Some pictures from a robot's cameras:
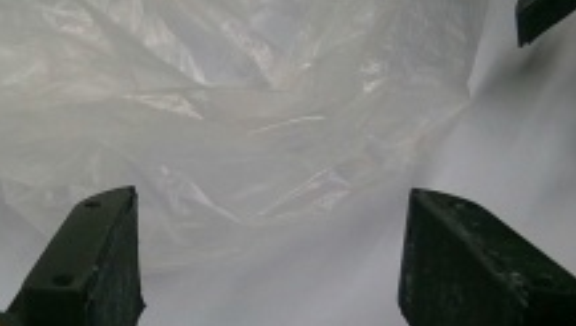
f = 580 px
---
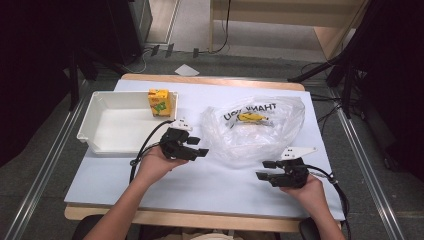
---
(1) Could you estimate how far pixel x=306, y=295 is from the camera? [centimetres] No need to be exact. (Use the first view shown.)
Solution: 19 centimeters
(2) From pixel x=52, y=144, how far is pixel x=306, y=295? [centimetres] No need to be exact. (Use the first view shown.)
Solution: 10 centimeters
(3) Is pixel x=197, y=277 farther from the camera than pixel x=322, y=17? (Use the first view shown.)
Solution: no
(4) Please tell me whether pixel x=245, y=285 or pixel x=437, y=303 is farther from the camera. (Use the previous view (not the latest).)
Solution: pixel x=245, y=285
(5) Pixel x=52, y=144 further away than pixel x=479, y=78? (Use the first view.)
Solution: no
